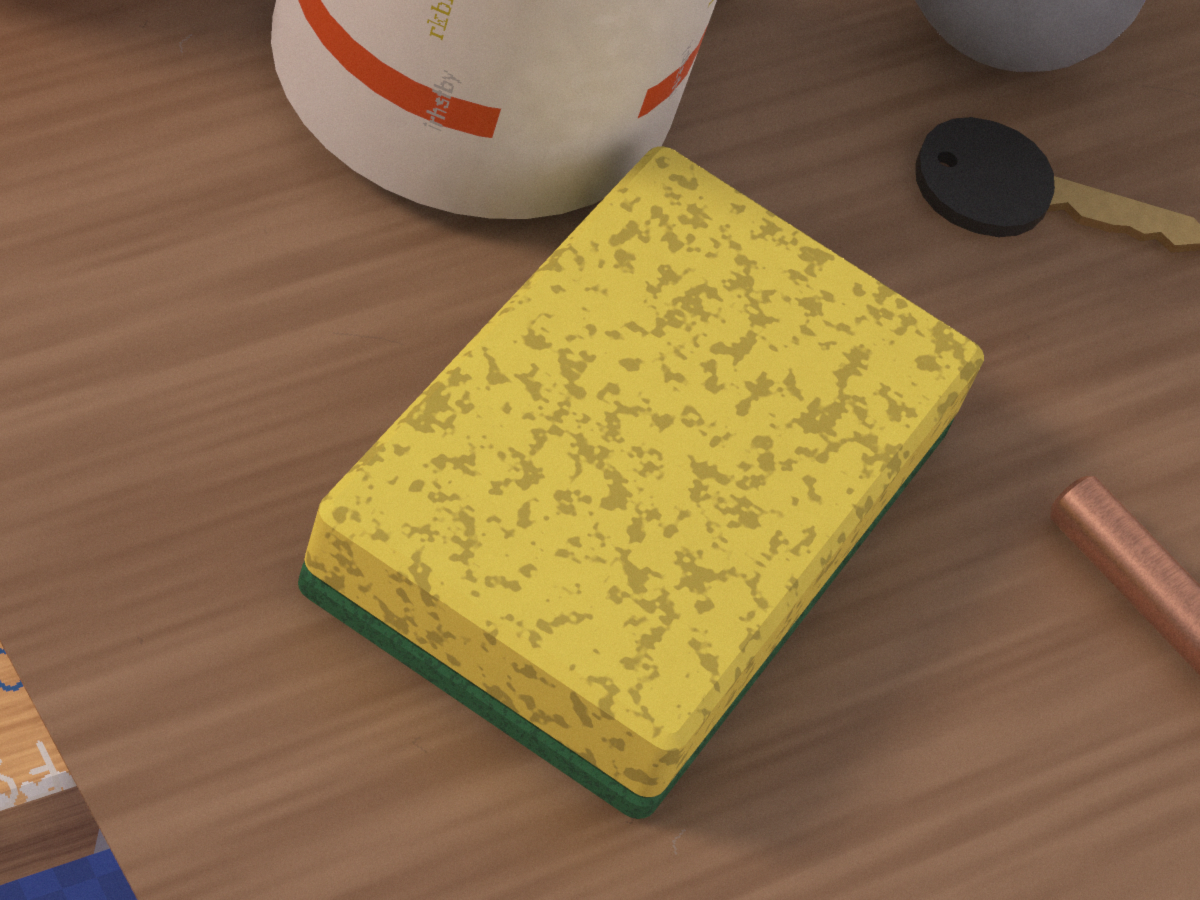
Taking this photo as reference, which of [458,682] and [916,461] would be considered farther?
[916,461]

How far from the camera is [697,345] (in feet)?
2.008

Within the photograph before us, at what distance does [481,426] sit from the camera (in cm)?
59.1

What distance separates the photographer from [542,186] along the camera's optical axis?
63.9cm

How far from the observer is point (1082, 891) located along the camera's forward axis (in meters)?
0.593

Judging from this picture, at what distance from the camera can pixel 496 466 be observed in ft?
1.925

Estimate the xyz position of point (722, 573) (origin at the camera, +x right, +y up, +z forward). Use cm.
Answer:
(2.0, -2.0, 58.4)

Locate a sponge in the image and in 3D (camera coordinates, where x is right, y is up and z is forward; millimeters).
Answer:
[639, 478], at (7, -5, 592)

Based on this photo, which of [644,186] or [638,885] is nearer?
[638,885]

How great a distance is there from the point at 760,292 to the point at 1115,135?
113 millimetres

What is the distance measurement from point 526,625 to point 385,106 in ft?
0.358

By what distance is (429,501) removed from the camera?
0.579 metres

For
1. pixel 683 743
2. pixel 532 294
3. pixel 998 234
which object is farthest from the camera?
pixel 998 234

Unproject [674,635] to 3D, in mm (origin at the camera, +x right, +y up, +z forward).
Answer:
(12, -30, 575)

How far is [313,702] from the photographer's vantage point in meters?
0.581

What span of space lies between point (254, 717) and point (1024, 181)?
19.8cm

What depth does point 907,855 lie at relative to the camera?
1.934ft

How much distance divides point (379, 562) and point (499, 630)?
0.075 feet
